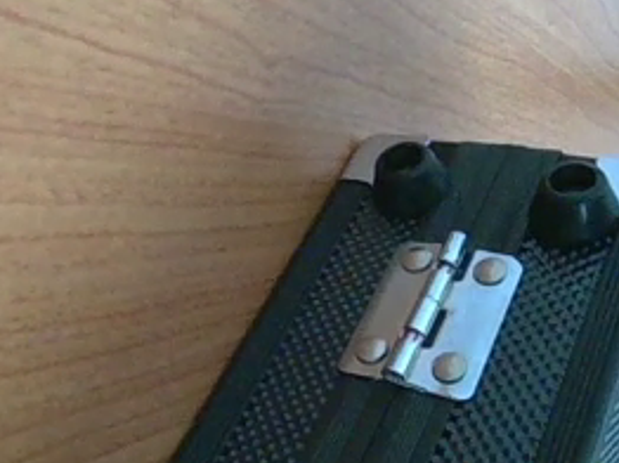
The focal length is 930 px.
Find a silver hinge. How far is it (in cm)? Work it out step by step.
Pixel: (440, 305)
Opposite edges: (379, 289), (493, 347)
Size in the image = sqrt((493 - 379)^2 + (347 - 289)^2) = 128 px
Physical size ≈ 2.1 cm
Depth = focal length * physical size / size in the image = 930 * 2.1 / 128 = 15.3 cm
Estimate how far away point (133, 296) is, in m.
0.14
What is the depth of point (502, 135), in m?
0.26
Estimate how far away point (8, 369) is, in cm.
11.8
